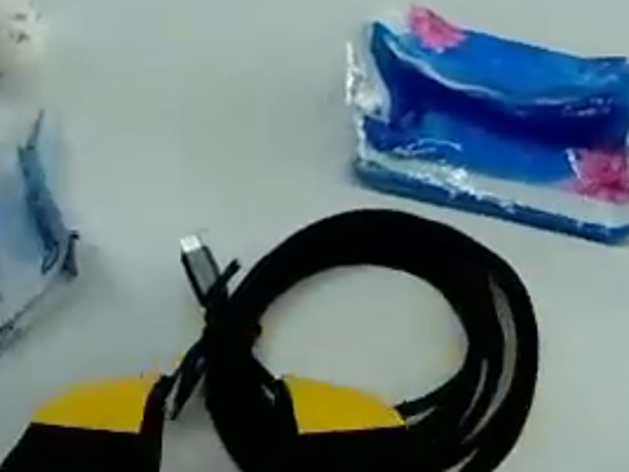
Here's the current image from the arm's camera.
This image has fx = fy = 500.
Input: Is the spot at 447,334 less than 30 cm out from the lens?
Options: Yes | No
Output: Yes
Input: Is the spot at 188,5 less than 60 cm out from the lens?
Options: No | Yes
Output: Yes
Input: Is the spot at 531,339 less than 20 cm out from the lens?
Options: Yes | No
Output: Yes
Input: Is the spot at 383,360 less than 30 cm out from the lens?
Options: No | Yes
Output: Yes
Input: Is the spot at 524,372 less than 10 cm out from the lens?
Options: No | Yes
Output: No
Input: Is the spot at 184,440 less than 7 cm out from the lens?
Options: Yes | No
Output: No
